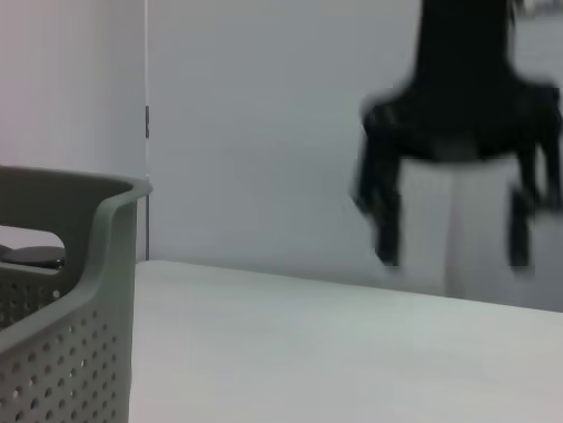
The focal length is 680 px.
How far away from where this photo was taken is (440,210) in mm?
831

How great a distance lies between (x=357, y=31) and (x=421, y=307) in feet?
1.08

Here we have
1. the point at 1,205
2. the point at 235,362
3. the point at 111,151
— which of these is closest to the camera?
the point at 1,205

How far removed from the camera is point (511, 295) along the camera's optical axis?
0.83 metres

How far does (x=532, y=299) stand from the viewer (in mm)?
832

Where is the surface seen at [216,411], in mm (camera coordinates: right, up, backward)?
(-49, -150, -509)

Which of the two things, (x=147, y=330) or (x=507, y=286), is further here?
(x=507, y=286)

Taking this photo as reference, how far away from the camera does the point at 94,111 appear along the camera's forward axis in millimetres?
764

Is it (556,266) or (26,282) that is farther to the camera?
(556,266)

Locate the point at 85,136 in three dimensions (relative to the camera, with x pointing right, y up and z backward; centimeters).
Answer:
(-21.6, 8.3, -75.1)

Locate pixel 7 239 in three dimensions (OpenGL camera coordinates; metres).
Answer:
(-0.264, -0.027, -0.657)

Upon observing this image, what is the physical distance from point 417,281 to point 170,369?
1.262ft

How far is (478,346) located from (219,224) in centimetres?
37.2

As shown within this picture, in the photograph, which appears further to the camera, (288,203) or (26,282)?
(288,203)

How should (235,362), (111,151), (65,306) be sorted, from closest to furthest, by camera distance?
1. (65,306)
2. (235,362)
3. (111,151)

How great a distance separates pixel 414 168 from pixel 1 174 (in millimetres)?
532

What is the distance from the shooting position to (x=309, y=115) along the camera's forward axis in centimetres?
83.6

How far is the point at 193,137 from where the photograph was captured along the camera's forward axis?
34.26 inches

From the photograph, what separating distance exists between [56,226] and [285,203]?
483 mm

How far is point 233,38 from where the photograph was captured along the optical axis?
2.741ft

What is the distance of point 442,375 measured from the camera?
589 mm

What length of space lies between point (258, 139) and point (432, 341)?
0.34m

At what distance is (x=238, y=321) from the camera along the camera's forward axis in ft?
2.27
